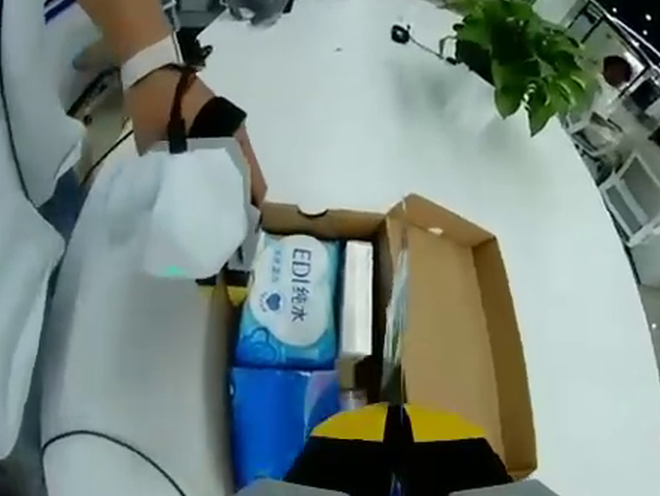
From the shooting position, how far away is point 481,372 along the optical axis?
301 millimetres

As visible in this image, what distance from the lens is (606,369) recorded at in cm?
39.2

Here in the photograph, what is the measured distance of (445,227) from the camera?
0.35 metres

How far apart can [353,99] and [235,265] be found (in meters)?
0.45

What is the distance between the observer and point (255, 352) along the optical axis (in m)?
0.27

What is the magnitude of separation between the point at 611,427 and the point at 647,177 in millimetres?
2006

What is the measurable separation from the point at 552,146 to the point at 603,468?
86.4cm

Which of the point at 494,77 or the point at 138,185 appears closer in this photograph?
the point at 138,185

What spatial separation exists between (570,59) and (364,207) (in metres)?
0.49

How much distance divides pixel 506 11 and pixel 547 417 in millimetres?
709

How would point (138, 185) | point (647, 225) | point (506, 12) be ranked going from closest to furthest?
point (138, 185), point (506, 12), point (647, 225)

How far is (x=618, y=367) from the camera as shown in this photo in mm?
400

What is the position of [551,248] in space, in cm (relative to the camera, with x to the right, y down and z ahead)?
(42.5, -0.5, 50.4)

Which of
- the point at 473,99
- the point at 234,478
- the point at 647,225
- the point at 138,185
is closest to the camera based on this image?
the point at 138,185

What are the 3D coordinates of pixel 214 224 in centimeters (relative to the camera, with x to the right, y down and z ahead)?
(-6.8, -1.4, 17.6)

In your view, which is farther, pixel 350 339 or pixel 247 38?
pixel 247 38

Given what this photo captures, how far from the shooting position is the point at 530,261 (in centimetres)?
46.9

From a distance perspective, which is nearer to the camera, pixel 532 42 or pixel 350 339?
pixel 350 339

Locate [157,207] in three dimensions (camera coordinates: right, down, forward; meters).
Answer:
(-0.091, -0.022, 0.147)

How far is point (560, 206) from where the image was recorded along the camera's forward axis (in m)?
0.58

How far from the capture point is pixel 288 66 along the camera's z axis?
0.58m

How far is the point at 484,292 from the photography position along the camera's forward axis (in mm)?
355

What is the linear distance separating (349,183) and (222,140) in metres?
0.29
